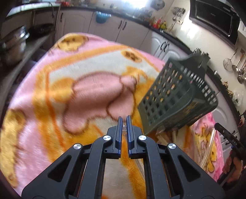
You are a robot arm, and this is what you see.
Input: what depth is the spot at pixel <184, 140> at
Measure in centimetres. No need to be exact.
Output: Around 18 centimetres
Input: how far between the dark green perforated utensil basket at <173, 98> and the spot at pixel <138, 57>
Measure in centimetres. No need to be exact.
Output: Around 32 centimetres
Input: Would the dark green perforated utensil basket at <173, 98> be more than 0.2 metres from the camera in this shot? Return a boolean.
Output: False
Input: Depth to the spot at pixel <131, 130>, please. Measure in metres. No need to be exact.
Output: Around 0.09 metres
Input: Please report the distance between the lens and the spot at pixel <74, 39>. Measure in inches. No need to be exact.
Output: Around 12 inches
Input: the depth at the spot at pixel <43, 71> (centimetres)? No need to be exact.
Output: Around 16 centimetres
